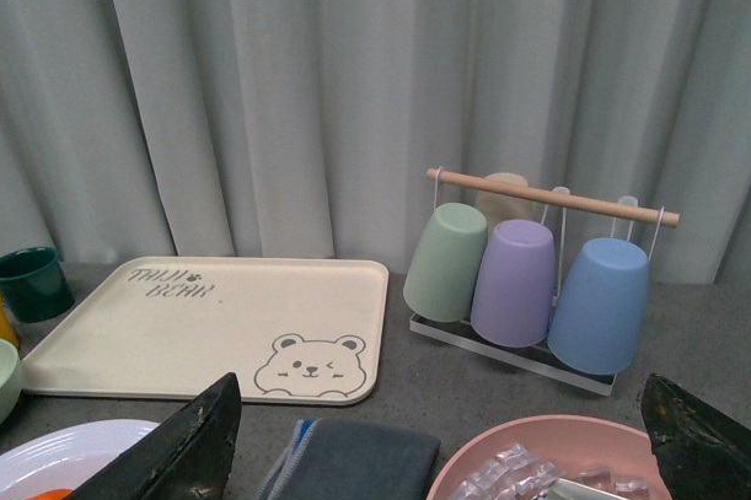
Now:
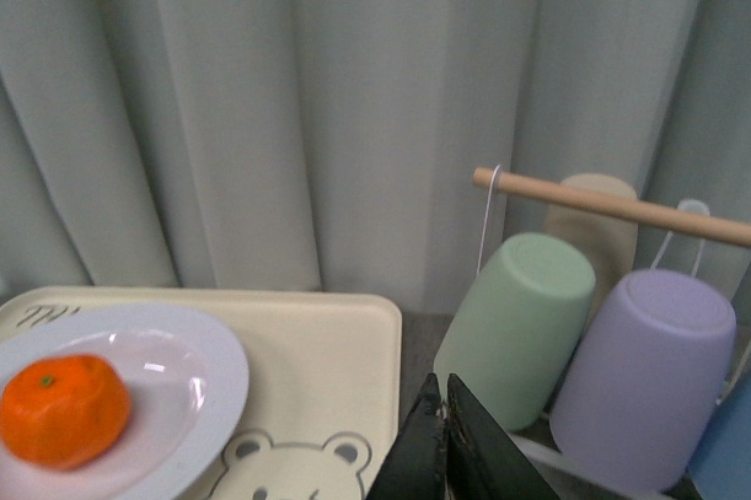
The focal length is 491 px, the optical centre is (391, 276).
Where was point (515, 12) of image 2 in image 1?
[455, 74]
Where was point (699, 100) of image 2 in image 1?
[584, 125]
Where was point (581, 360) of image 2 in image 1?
[479, 270]
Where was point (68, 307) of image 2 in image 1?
[159, 269]
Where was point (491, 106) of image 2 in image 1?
[443, 131]
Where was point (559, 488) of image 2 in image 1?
[481, 363]
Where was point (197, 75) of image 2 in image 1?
[260, 113]
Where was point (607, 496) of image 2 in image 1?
[510, 367]
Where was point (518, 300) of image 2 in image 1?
[443, 236]
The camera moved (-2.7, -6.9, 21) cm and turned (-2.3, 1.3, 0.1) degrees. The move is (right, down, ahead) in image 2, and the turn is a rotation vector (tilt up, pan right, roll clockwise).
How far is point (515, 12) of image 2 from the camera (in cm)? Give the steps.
Same point in image 1: (455, 74)
Lens distortion: small
Without the rotation = (455, 74) rotated by (2.3, -1.3, -0.1) degrees = (444, 51)
Disparity in x = 444 - 515 = -71 px
Pixels from centre = 444 - 391 = 53 px
Depth = (focal length · move right - pixels from centre · move ahead) / disparity = (491 · (-2.7) - 53 · 21) / (-71) = (-1325.7 - 1113) / (-71) = -2438.7 / (-71) = 34.3 cm
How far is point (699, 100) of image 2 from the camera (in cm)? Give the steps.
Same point in image 1: (584, 125)
Lens distortion: small
Without the rotation = (584, 125) rotated by (2.3, -1.3, -0.1) degrees = (573, 104)
Disparity in x = 573 - 699 = -126 px
Pixels from centre = 573 - 391 = 182 px
Depth = (focal length · move right - pixels from centre · move ahead) / disparity = (491 · (-2.7) - 182 · 21) / (-126) = (-1325.7 - 3822) / (-126) = -5147.7 / (-126) = 40.9 cm
